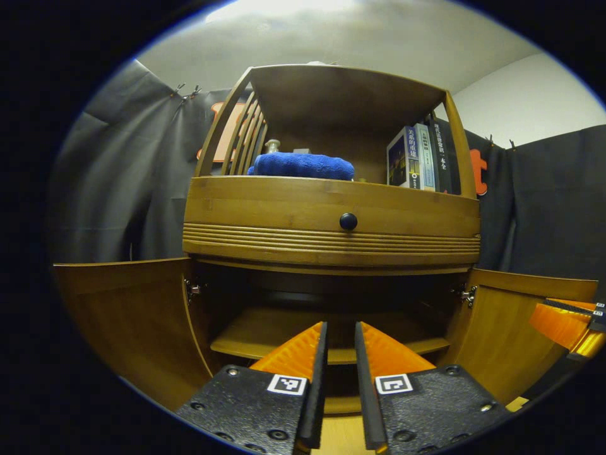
Is point (363, 280) at a shallower depth than the folded blue towel near (301, 166)? Answer yes or no.
Answer:
No.
Does the gap between the lens and the inner shelf near (255, 334) exceed 20 cm? Answer yes or no.
Answer:
Yes.
Ranking point (408, 339) and the wooden shoe cabinet near (330, 215) by distance from the camera, which comes out farther?
Answer:
point (408, 339)
What distance separates point (381, 208) from the camera (cm)?
Answer:
28.0
I'm trying to tell which is farther from the camera, point (401, 341) or point (468, 261).
Answer:
point (401, 341)
Work out how far point (401, 212) is from the camera's viewpoint. Report lengths in cm.
Answer:
27.7
Estimate the true distance between the inner shelf near (255, 334) and the wooden shoe cabinet near (330, 215). Report lengths in cm.
Answer:
35.9
From point (401, 341), how far is point (401, 212) (cm)?
Answer:
33.2
